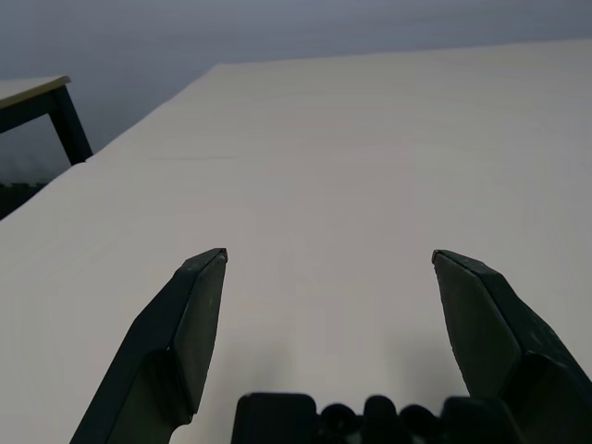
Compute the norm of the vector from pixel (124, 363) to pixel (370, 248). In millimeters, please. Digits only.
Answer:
206
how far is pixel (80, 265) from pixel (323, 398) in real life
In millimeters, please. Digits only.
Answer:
200
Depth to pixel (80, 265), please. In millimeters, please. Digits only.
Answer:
263
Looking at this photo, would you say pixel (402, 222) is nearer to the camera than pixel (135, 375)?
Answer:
Nope.
